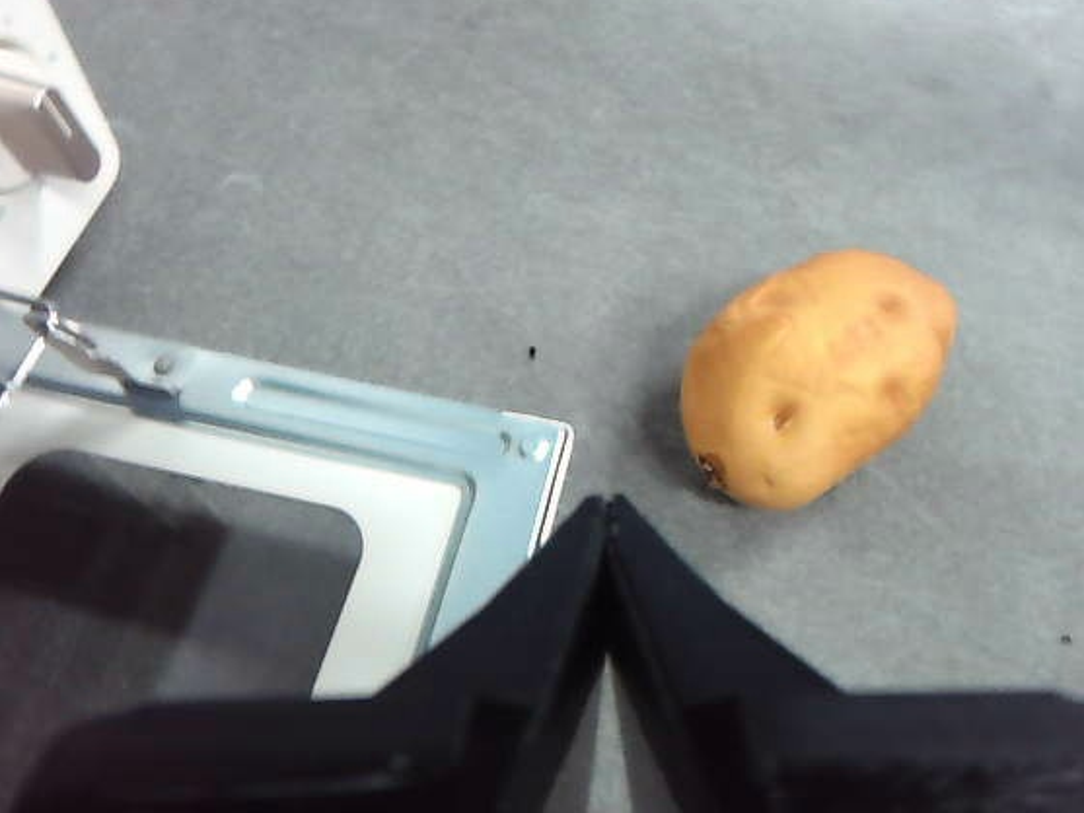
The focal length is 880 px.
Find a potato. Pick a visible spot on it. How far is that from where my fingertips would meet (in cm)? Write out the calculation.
Where the fingertips would meet: pixel (611, 559), depth ≈ 12.3 cm
Potato: pixel (818, 380), depth ≈ 24.0 cm
Ahead = object depth − fingertip depth = 24.0 − 12.3 = 11.7 cm
Right of the fingertips ≈ 5.7 cm
Down from the fingertips ≈ -2.1 cm
Straight-line distance = √(ahead² + right² + down²) = √(11.7² + 5.7² + (-2.1)²) = 13.2 cm
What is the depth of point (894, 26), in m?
0.406
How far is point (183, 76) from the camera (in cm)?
33.8
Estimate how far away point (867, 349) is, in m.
0.245
